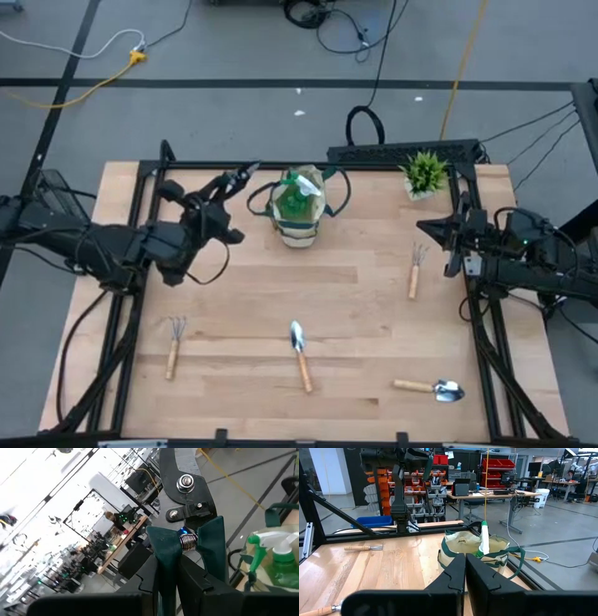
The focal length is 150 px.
Query: Guess how far the surface at [117, 494] is from the lens. Answer in meters. Roughly is fine. Leave out the unit.
Result: 3.8
Query: Which object has the greater depth, the surface at [17, 558] or the surface at [266, 494]?
Result: surface at [17, 558]
Query: What's the range from the camera to the surface at [90, 502], in meters? Roughly is fine. Leave out the unit.
Result: 3.8
Query: How far does the camera sit from the surface at [19, 602], in meters? Roughly is fine. Leave out the unit.
Result: 4.1
Query: How far does the camera sit from the surface at [134, 533], in meters? Roughly is fine. Leave out the unit.
Result: 2.6
Query: Checking: how far is the surface at [64, 562] from my camera right now, in meters? Roughly is fine. Leave out the unit.
Result: 4.1
